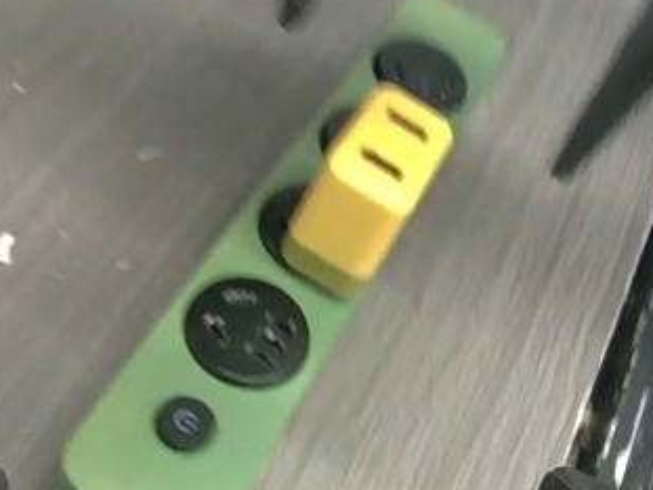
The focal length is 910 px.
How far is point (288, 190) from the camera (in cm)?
28.5
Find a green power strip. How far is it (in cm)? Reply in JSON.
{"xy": [179, 434], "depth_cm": 23.5}
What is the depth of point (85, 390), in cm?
26.8
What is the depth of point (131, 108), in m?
0.324
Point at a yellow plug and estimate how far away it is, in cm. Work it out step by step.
Location: (383, 160)
Edge pixels: (311, 281), (419, 100)
Size in pixels = √((419 − 311)² + (281 − 100)²) = 211 px
True size ≈ 5.8 cm
Distance from the camera = focal length × true size ÷ size in pixels = 910 × 5.8 ÷ 211 = 25.0 cm
